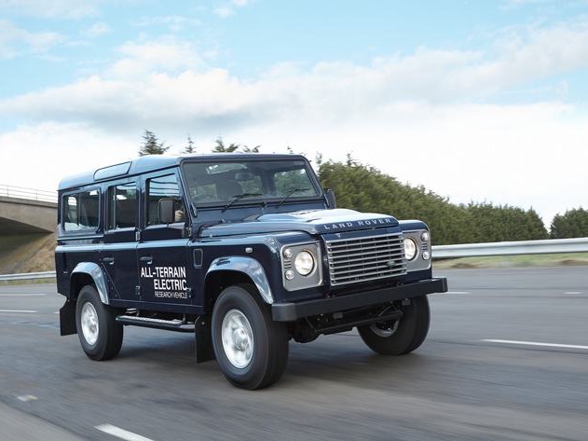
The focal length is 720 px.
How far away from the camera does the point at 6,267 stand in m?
51.9

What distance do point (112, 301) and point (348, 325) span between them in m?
3.12

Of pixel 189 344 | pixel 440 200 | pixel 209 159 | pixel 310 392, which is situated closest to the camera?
pixel 310 392

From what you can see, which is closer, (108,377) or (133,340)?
(108,377)

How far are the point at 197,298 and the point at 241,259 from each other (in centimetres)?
89

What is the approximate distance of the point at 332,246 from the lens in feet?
19.1

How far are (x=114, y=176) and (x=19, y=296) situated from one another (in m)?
15.7

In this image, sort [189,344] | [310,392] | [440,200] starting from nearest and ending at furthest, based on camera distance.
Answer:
[310,392]
[189,344]
[440,200]

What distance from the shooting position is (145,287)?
7.39 metres

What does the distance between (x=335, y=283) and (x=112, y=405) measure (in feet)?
6.78

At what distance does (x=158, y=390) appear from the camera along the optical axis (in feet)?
21.0

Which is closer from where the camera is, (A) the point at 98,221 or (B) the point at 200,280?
(B) the point at 200,280

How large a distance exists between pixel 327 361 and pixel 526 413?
8.67ft

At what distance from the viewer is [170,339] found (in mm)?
9662

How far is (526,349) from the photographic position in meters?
6.81

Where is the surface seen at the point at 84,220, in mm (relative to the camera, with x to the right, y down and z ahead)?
(-2560, 0, 8844)

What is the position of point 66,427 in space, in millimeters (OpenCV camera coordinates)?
(-1647, 1498, 5248)

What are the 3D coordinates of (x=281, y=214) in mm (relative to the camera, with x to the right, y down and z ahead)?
(-110, -51, 6606)

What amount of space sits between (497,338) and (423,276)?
1.53 metres

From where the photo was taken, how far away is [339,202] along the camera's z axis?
29.3m

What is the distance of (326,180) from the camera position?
30.6 m

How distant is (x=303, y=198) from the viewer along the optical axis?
7.53 meters
